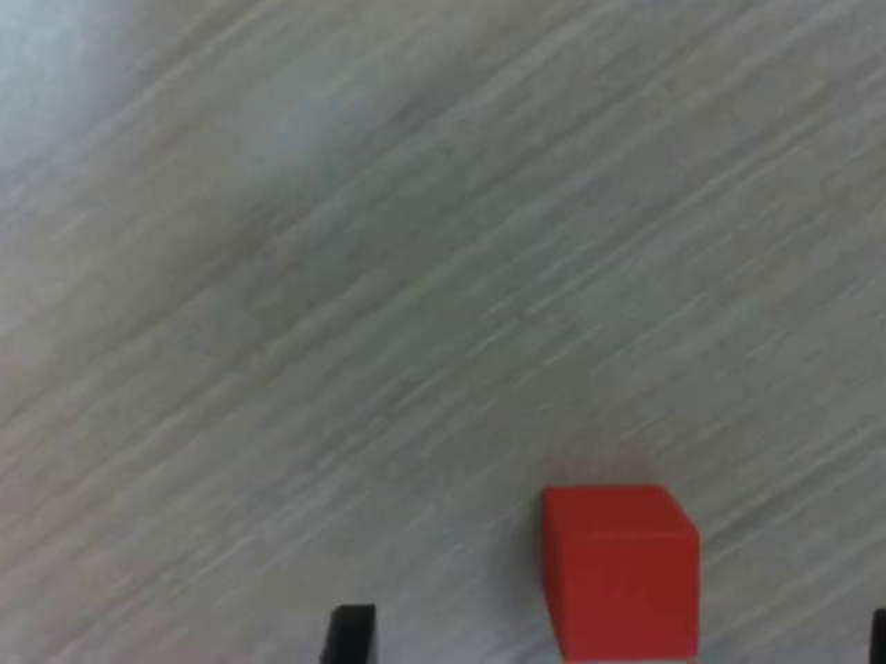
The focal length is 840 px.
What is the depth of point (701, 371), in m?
0.177
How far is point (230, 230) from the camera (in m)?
0.171
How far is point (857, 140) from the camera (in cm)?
16.9
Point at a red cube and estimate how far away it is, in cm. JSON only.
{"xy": [619, 570], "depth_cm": 15.6}
